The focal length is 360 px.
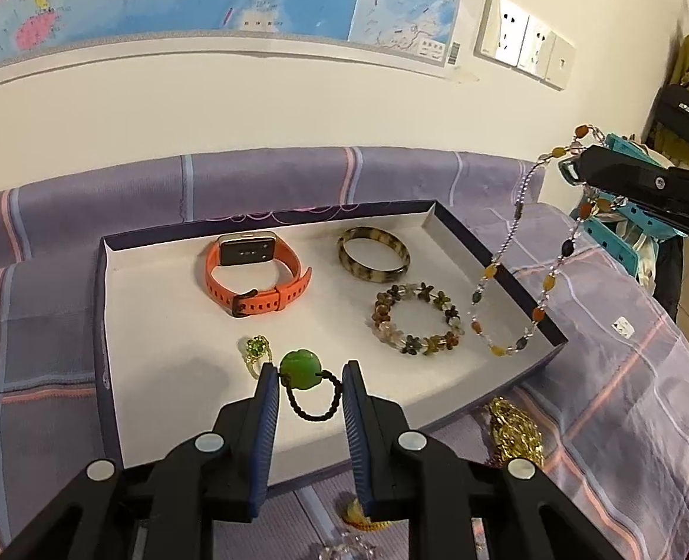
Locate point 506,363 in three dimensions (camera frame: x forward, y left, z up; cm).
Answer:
(25.0, -12.3, -6.2)

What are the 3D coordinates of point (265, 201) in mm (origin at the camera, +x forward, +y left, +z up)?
(336, 75, 76)

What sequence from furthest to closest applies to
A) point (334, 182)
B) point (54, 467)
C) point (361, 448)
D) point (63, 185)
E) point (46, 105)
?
point (334, 182), point (63, 185), point (46, 105), point (54, 467), point (361, 448)

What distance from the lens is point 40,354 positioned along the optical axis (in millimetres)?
162

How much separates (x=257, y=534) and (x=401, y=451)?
0.112m

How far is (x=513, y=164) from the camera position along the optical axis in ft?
1.711

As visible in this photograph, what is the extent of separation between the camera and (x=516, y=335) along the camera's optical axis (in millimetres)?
275

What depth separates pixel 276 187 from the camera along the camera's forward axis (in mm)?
335

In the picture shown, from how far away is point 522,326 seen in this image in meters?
0.274

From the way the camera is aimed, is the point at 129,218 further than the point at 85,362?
Yes

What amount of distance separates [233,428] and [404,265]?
22.3 centimetres

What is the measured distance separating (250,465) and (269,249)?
0.202m

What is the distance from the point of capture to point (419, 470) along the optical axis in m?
0.072

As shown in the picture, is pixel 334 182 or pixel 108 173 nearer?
pixel 108 173

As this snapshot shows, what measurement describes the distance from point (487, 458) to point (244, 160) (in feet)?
1.011

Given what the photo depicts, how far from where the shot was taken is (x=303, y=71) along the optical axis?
29.7cm

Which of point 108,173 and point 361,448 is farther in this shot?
point 108,173

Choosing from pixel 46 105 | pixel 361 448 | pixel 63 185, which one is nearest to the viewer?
pixel 361 448

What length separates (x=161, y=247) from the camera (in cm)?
23.6

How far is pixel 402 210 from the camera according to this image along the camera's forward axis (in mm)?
334

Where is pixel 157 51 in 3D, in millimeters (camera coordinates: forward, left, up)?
(219, 145, 185)

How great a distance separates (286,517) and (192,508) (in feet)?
0.378
